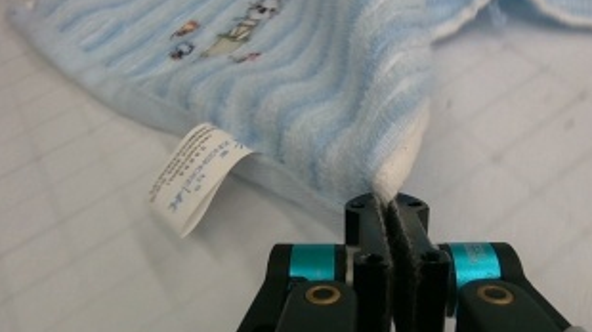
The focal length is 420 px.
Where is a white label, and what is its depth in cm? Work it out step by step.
Position in the image: (207, 155)
Opposite edges: (164, 216), (227, 132)
Span in pixels = √((227 − 164)² + (216 − 132)²) = 105 px
Actual span ≈ 3.5 cm
Distance = focal length × actual span / span in pixels = 420 × 3.5 / 105 = 14.0 cm
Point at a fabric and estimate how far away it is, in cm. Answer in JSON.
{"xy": [291, 63], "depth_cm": 18.0}
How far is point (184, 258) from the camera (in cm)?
14.1
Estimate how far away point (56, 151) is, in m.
0.175
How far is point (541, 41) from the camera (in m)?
0.178
